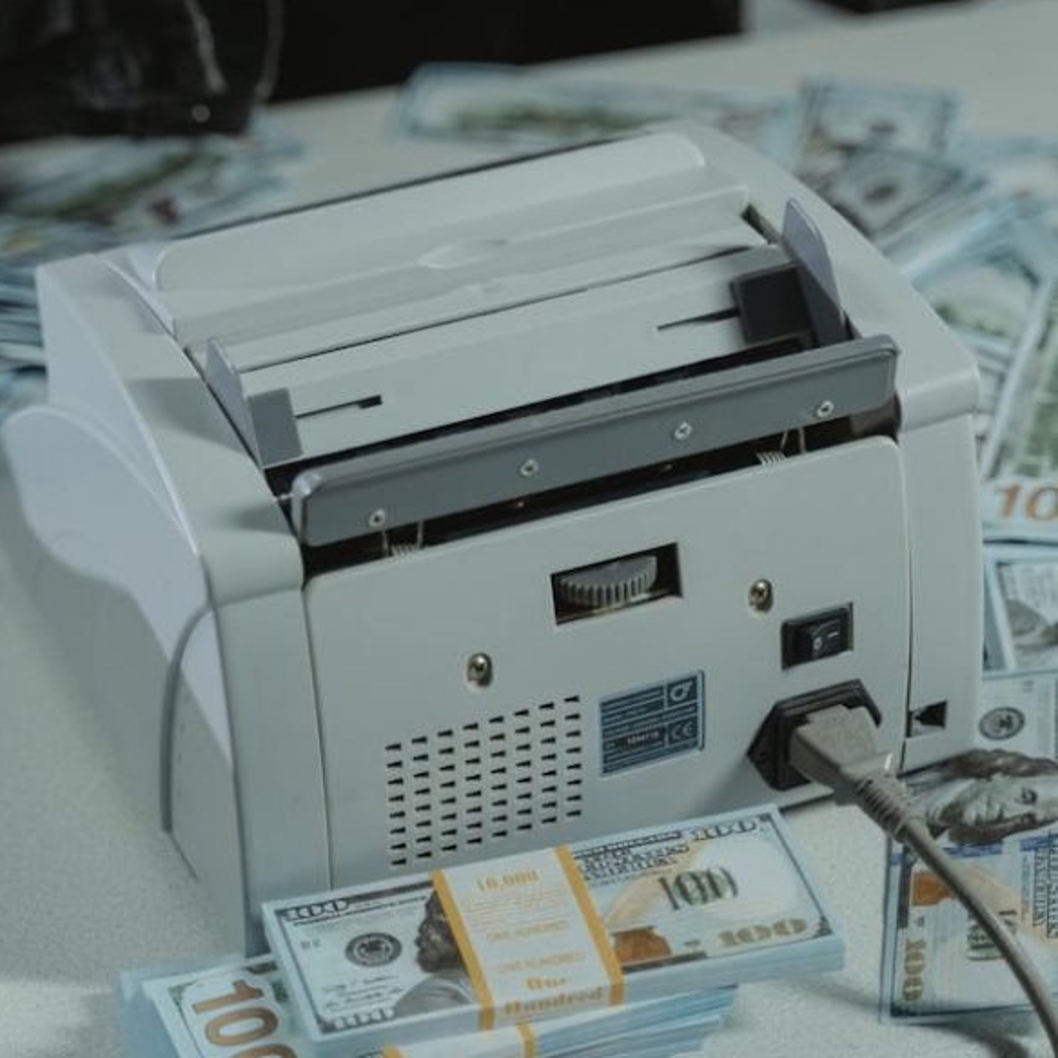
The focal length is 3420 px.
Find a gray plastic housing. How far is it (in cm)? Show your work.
Pixel: (452, 485)
Endpoints: (29, 581), (966, 432)
Span in pixels = √((966 - 29)² + (581 - 432)²) = 949 px
True span ≈ 25.9 cm
Distance from the camera = focal length × true span / span in pixels = 3420 × 25.9 / 949 = 93.3 cm
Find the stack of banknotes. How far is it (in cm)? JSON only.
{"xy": [478, 980], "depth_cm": 87.4}
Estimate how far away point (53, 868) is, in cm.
96.6
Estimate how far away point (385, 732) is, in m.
0.907
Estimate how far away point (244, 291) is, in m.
0.972
